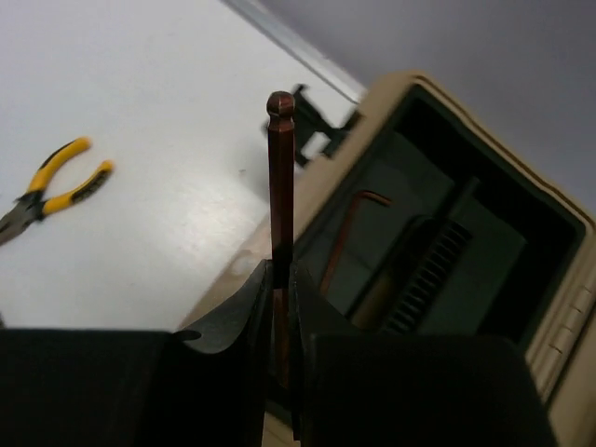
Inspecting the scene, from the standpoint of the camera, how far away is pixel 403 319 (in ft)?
0.878

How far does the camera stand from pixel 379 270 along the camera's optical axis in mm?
317

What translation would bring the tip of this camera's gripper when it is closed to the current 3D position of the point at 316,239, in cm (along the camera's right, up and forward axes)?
(2.2, 0.7, 16.4)

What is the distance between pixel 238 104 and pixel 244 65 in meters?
0.055

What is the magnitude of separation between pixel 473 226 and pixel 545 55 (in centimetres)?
16.8

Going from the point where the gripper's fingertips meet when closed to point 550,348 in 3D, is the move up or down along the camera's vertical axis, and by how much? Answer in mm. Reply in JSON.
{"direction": "down", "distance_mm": 79}

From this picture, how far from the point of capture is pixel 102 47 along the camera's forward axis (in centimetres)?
43.0

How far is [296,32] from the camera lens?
1.601ft

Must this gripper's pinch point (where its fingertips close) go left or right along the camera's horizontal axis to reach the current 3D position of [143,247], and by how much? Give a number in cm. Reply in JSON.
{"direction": "left", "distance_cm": 16.6}

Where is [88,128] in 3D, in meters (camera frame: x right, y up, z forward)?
(-0.239, 0.114, 0.413)

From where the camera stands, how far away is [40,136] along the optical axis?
402mm

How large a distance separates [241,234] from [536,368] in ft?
1.020

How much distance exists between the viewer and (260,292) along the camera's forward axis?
10.7cm

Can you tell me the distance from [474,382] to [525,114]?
1.488 feet

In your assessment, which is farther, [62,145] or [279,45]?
[279,45]

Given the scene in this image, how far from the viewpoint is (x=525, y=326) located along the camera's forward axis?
0.295 meters

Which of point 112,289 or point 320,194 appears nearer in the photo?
point 320,194

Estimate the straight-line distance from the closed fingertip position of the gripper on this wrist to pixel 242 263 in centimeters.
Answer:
11.1

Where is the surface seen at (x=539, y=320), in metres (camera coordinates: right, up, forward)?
(0.198, -0.075, 0.295)

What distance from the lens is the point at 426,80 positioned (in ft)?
0.991

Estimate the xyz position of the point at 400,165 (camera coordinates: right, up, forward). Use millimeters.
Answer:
(96, 60, 341)

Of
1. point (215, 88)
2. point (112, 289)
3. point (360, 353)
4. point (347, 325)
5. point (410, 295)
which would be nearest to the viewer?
point (360, 353)

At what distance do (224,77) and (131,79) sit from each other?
0.110 metres

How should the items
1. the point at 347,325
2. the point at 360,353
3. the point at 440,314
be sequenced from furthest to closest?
the point at 440,314 → the point at 347,325 → the point at 360,353

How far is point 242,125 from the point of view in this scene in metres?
0.450

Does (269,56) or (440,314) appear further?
(269,56)

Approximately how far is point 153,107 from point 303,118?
8.47 inches
